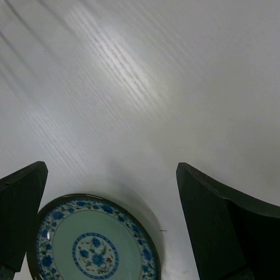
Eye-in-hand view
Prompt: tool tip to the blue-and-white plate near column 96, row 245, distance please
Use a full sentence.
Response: From the end effector fingertips to the blue-and-white plate near column 96, row 245 it is 140 millimeters.

